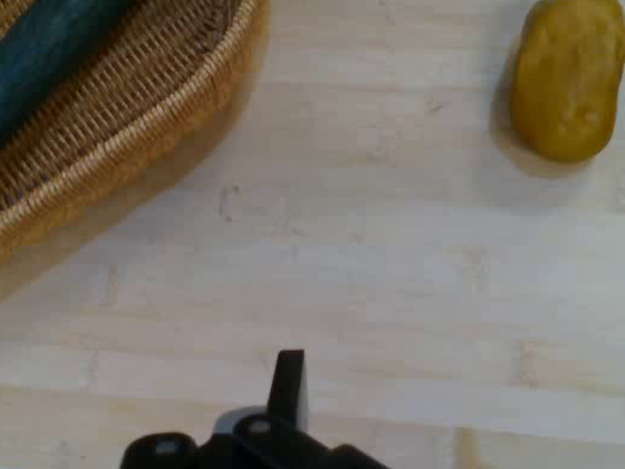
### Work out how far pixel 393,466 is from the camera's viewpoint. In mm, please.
Estimated at 376mm.

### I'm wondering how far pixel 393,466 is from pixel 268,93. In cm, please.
Just about 22.9cm.

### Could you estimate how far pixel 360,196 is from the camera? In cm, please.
Roughly 41.9cm from the viewpoint.

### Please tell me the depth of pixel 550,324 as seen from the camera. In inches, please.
It's 15.1in away.

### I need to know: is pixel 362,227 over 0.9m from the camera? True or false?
False.

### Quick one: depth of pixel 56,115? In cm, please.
Approximately 44.6cm.

